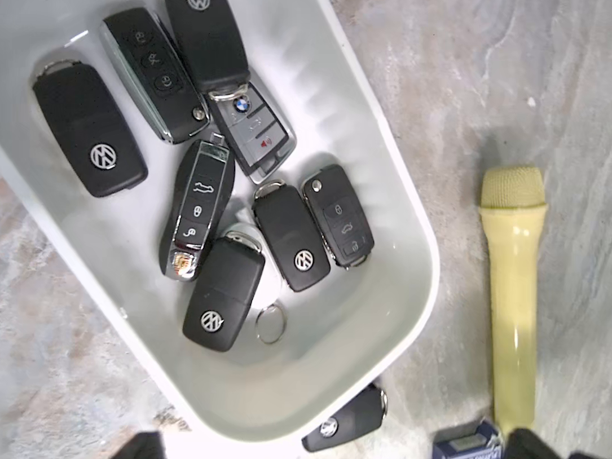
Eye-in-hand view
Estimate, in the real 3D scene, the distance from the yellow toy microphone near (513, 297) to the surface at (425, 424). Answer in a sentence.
Taking depth into account, the yellow toy microphone near (513, 297) and the surface at (425, 424) are 12.2 centimeters apart.

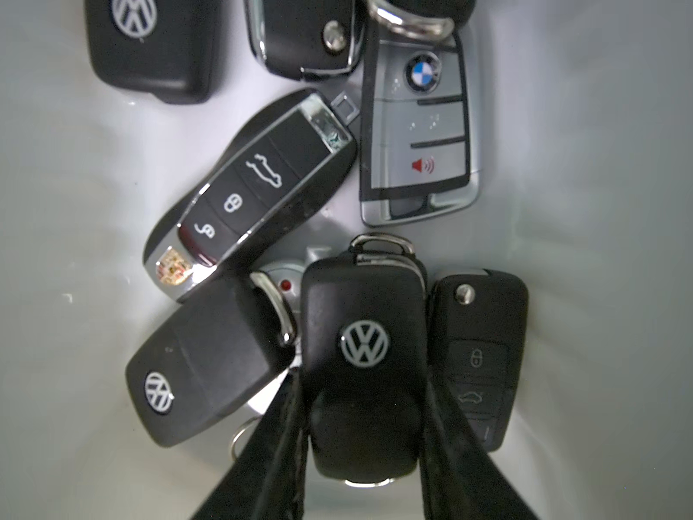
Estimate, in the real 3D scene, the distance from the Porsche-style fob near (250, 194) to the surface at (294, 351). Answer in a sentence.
Taking depth into account, the Porsche-style fob near (250, 194) and the surface at (294, 351) are 5.0 centimeters apart.

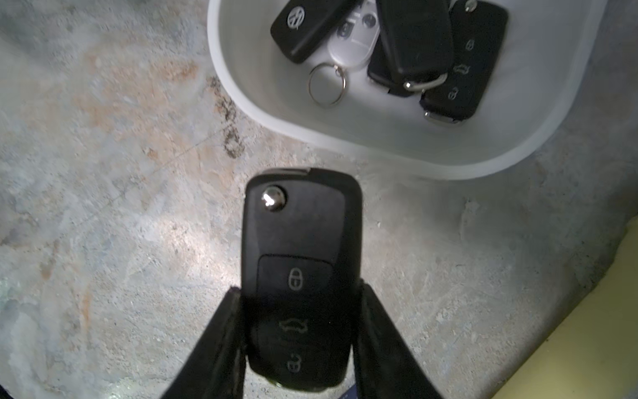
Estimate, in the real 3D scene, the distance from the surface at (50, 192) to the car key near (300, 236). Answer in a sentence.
Taking depth into account, the surface at (50, 192) and the car key near (300, 236) are 23.1 centimeters apart.

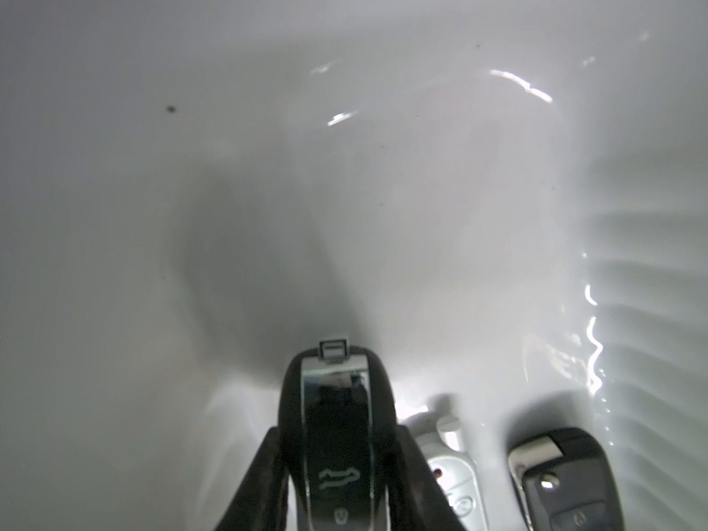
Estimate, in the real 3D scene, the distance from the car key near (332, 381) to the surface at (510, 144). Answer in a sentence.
Taking depth into account, the car key near (332, 381) and the surface at (510, 144) are 7.5 centimeters apart.

